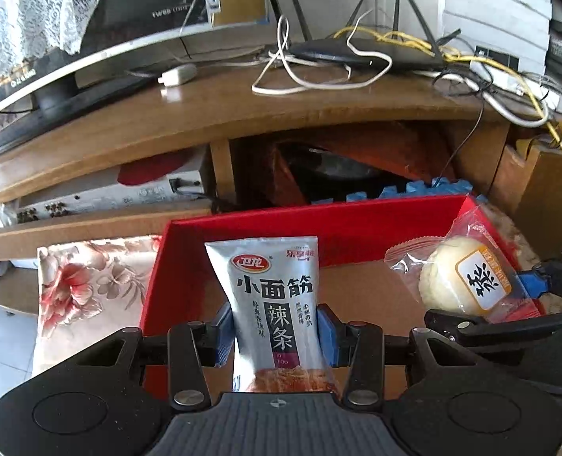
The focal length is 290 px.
Q1. Say the depth of pixel column 274, row 220.
A1. 24.3 cm

Q2. Between pixel column 250, row 266 and pixel column 518, row 157, which is further from where the shot was taken?
A2. pixel column 518, row 157

Q3. Checking: how far is pixel column 207, row 191 from my camera right now?
A3. 32.3 cm

